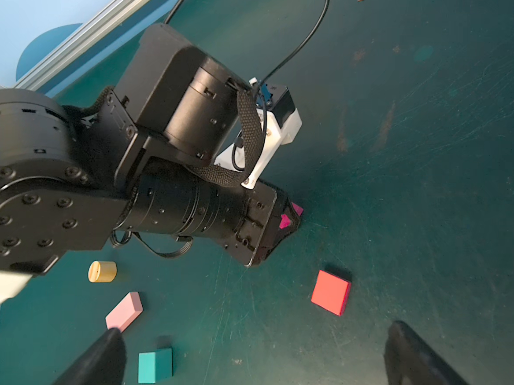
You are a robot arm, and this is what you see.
Is the claw hovering to the left of the red cube at pixel (330, 291)? (Y/N) Y
which way does the red cube at pixel (330, 291) need to move to get to the teal cube at pixel (157, 361)? left or right? left
Say left or right: where is the pink block at pixel (122, 315) relative to the gripper in the picture? left
Quick one: is the red cube at pixel (330, 291) closer to the lens than the pink block at pixel (122, 315), or farther? closer
